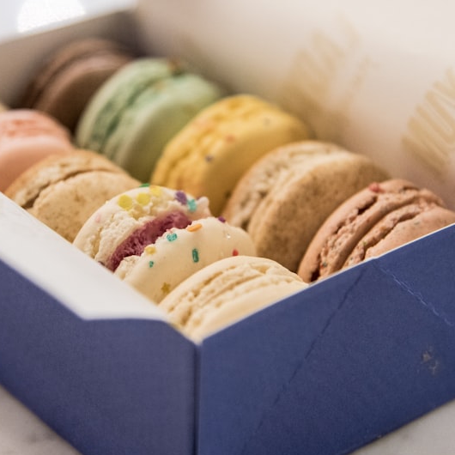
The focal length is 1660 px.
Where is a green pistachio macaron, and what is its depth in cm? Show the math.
Pixel: (142, 112)
Endpoints: (84, 148), (197, 75)
Size in pixels = sqrt((197 - 84)^2 + (148 - 75)^2) = 135 px
Physical size: about 4.4 cm
Depth = focal length * physical size / size in pixels = 1660 * 4.4 / 135 = 54.1 cm
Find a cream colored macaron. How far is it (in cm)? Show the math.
Pixel: (227, 294)
Endpoints: (169, 314), (294, 273)
Size in pixels = sqrt((294 - 169)^2 + (314 - 273)^2) = 132 px
Physical size: about 3.3 cm
Depth = focal length * physical size / size in pixels = 1660 * 3.3 / 132 = 41.5 cm
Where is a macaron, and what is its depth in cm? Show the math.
Pixel: (296, 195)
Endpoints: (245, 229), (360, 154)
Size in pixels = sqrt((360 - 245)^2 + (229 - 154)^2) = 137 px
Physical size: about 4.0 cm
Depth = focal length * physical size / size in pixels = 1660 * 4.0 / 137 = 48.5 cm
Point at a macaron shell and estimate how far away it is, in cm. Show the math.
Pixel: (225, 146)
Endpoints: (154, 182), (287, 113)
Size in pixels = sqrt((287 - 154)^2 + (182 - 113)^2) = 150 px
Physical size: about 4.6 cm
Depth = focal length * physical size / size in pixels = 1660 * 4.6 / 150 = 50.9 cm
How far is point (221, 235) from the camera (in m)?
0.443
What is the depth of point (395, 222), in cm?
45.5
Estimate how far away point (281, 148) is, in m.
0.500
